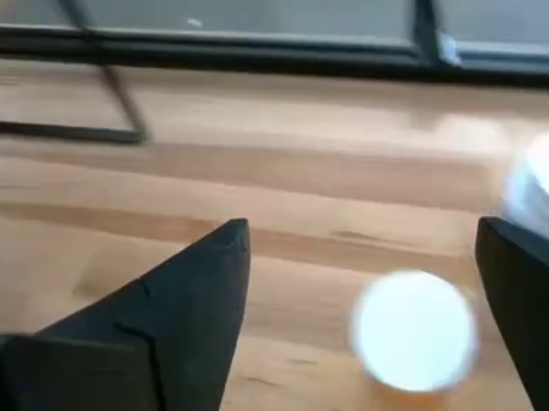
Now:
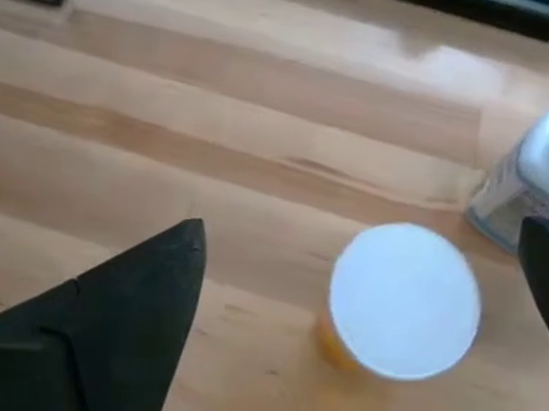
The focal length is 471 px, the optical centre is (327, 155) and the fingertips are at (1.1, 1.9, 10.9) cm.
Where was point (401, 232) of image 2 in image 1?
[405, 277]
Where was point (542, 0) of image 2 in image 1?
[527, 59]
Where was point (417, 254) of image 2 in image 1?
[419, 293]
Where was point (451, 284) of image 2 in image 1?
[446, 313]
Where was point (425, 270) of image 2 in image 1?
[425, 304]
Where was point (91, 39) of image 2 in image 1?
[170, 165]
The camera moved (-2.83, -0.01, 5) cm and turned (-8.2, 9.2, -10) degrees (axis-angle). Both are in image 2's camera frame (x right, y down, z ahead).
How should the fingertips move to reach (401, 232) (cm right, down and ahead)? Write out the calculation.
Match in image 1: (405, 277)
Lens distortion: small
Without the rotation = (405, 277) rotated by (8.2, -9.2, 10) degrees = (312, 211)
Shift in x = 312 − 401 = -89 px
Pixels from centre = 312 − 327 = -15 px
Depth = (focal length × move right − pixels from centre × move ahead) ÷ shift = (471 × (-2.83) − (-15) × 5) ÷ (-89) = (-1332.93 − (-75)) ÷ (-89) = -1257.93 ÷ (-89) = 14.1 cm
Right of the camera = (x − centre x) × depth ÷ focal length = (401 − 327) × 14.1 ÷ 471 = 2.2 cm
Down from the camera = (y − centre y) × depth ÷ focal length = (232 − 155) × 14.1 ÷ 471 = 2.3 cm
From the fingertips = (right, down, depth) − fingertips = (2.2, 2.3, 14.1) − (1.1, 1.9, 10.9) = (1.1, 0.4, 3.2) cm
Would closing now pinch that exact spot? no
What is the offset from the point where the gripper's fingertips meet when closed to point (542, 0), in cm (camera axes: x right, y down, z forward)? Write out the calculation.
Match in image 1: (527, 59)
Lens distortion: small
Without the rotation = (527, 59) rotated by (8.2, -9.2, 10) degrees = (467, 24)
Shift in x = 467 − 542 = -75 px
Pixels from centre = 467 − 327 = 140 px
Depth = (focal length × move right − pixels from centre × move ahead) ÷ shift = (471 × (-2.83) − 140 × 5) ÷ (-75) = (-1332.93 − 700) ÷ (-75) = -2032.93 ÷ (-75) = 27.1 cm
Right of the camera ≈ 12.5 cm
Down from the camera ≈ -9.0 cm
From the fingertips = (right, down, depth) − fingertips = (12.5, -9.0, 27.1) − (1.1, 1.9, 10.9) = (11.4, -10.9, 16.2) cm
Would closing now pinch that exact spot? no
